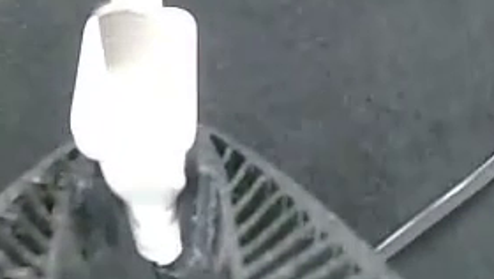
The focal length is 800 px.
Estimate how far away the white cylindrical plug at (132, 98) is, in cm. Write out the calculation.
Real size ≈ 1.9 cm
Opposite edges: (73, 98), (196, 98)
Apparent size = 196 − 73 = 123 px
Distance = focal length × real size ÷ apparent size = 800 × 1.9 ÷ 123 = 12.4 cm
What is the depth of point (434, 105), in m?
0.233
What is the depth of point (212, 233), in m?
0.117
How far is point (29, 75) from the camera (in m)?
0.219
